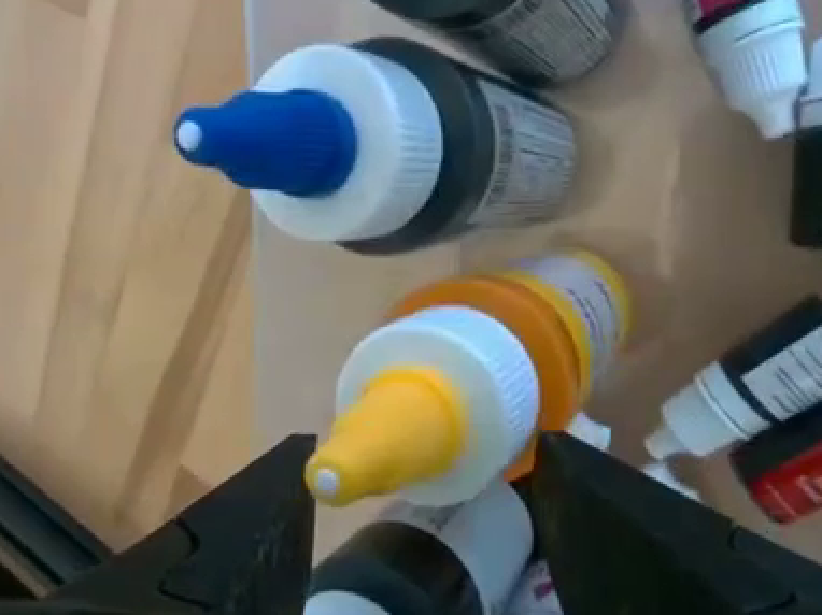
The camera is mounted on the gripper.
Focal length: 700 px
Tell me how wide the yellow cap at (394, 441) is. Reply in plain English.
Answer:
The width across the yellow cap at (394, 441) works out to 0.6 inches.
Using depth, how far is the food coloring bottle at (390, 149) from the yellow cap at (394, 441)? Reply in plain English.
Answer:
The real-world distance between the food coloring bottle at (390, 149) and the yellow cap at (394, 441) is approximately 1.5 inches.
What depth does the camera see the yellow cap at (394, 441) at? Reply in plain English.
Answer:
The distance between the camera and the yellow cap at (394, 441) comes out to 3.5 inches.
